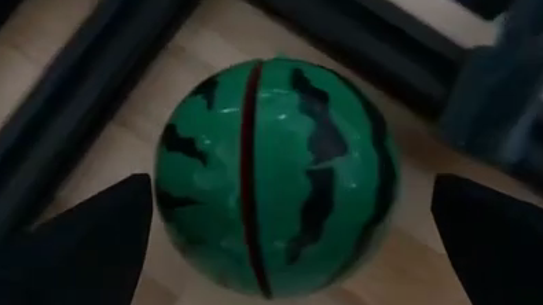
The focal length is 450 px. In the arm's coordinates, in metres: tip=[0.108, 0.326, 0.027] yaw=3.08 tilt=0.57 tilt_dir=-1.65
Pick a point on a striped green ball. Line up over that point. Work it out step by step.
Striped green ball: at (278, 176)
Spot straight below the gripper: (295, 199)
Error right in the picture: about -0.004 m
Error up in the picture: about 0.004 m
Picture right, in the arm's axes = (cos(yaw), sin(yaw)) = (cos(3.08), sin(3.08)) = (-0.998, 0.062)
Picture up, in the arm's axes = (-sin(yaw), cos(yaw)) = (-0.062, -0.998)
Move = error right * picture right + error up * picture up = -0.004 * (-0.998, 0.062) + 0.004 * (-0.062, -0.998) = (0.004, -0.004) m
Target = tip + move = (0.108, 0.326) + (0.004, -0.004) = (0.112, 0.322) m
Distance to move = sqrt(0.004^2 + (-0.004)^2) = 0.006 m
Already lined up (within 0.02 m)? 0.006 < 0.02, so yes
